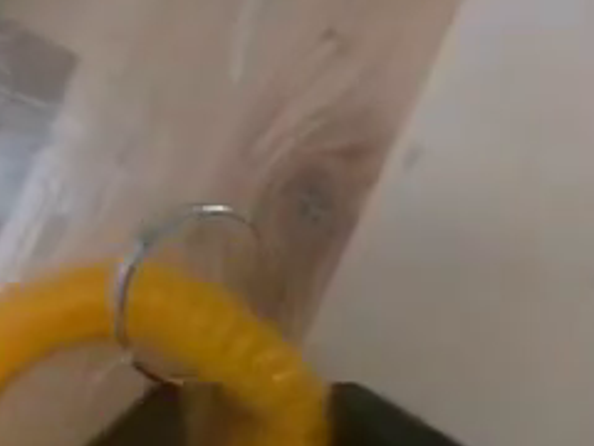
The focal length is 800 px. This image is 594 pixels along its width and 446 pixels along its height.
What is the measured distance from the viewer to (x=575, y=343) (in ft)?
0.387

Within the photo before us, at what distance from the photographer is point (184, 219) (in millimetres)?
108

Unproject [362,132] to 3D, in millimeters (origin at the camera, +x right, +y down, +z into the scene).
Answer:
(9, -12, 113)

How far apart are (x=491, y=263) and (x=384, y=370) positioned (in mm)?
21

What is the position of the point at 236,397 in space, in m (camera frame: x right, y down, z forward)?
(-0.008, 0.022, 0.098)

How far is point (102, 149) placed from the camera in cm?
10.6

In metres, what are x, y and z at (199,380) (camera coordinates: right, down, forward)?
(-0.012, 0.020, 0.099)

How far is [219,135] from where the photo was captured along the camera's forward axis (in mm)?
109

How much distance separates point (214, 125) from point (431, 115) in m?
0.030

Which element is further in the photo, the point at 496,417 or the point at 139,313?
the point at 496,417

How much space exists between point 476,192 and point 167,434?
0.056m

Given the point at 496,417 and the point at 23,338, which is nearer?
the point at 23,338

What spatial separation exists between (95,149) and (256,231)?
0.024 metres

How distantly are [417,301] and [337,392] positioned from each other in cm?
1.9

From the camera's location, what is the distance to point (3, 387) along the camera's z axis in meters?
0.095

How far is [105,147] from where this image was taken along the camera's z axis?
0.348 feet

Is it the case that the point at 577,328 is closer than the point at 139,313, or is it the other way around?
the point at 139,313

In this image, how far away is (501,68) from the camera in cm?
11.8

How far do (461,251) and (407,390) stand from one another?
0.021 metres

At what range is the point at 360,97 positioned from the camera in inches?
4.47

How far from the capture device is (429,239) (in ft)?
0.375
